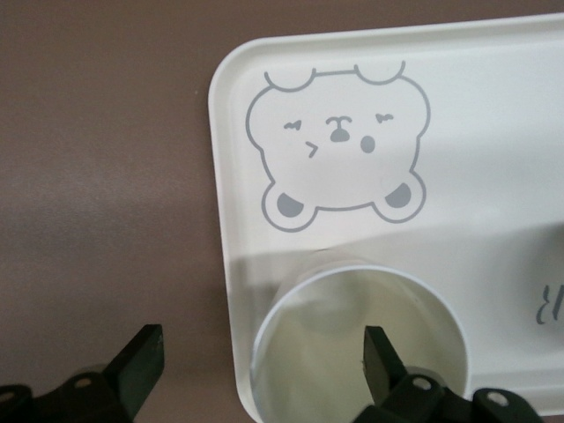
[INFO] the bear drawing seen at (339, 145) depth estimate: 0.193 meters
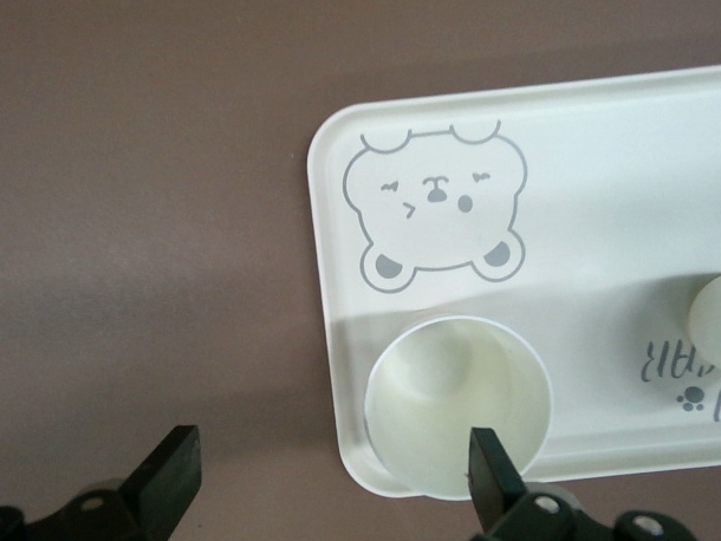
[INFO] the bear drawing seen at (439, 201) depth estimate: 0.260 meters
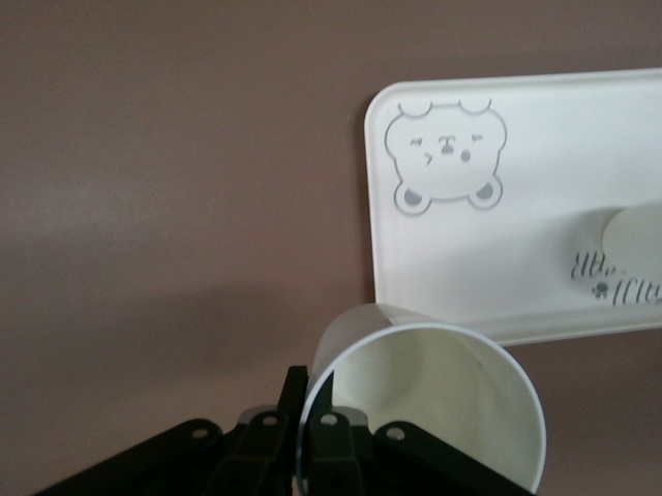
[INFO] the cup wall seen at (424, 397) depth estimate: 0.199 meters
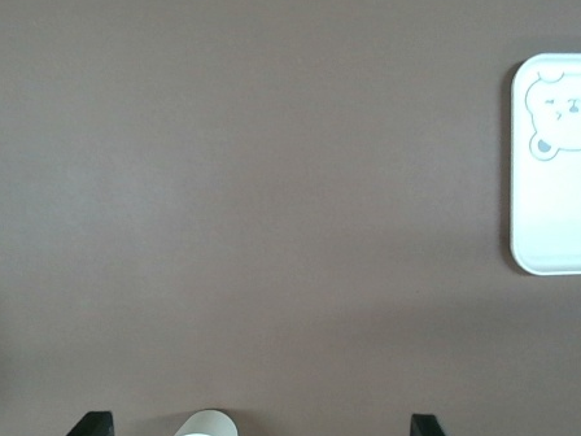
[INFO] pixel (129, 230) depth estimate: 0.501 meters
